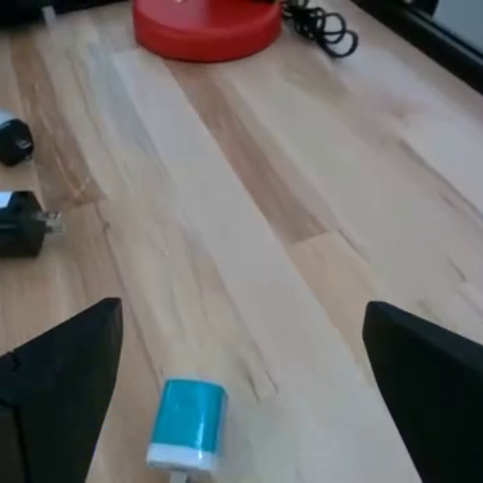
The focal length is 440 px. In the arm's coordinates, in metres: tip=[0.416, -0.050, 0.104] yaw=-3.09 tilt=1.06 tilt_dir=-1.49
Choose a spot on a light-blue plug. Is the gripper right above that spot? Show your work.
Light-blue plug: pixel (185, 423)
Where the gripper would land: (237, 448)
Offset right in the picture: about -0.022 m
Offset up in the picture: about 0.002 m
Picture right, in the arm's axes = (cos(yaw), sin(yaw)) = (cos(-3.09), sin(-3.09)) = (-0.999, -0.052)
Picture up, in the arm's axes = (-sin(yaw), cos(yaw)) = (0.052, -0.999)
Move = offset right * picture right + offset up * picture up = -0.022 * (-0.999, -0.052) + 0.002 * (0.052, -0.999) = (0.022, -0.001) m
New position = tip + move = (0.416, -0.050) + (0.022, -0.001) = (0.438, -0.051) m
Distance to move = sqrt(0.022^2 + (-0.001)^2) = 0.022 m
Lined up (within 0.02 m)? 0.022 >= 0.02, so no
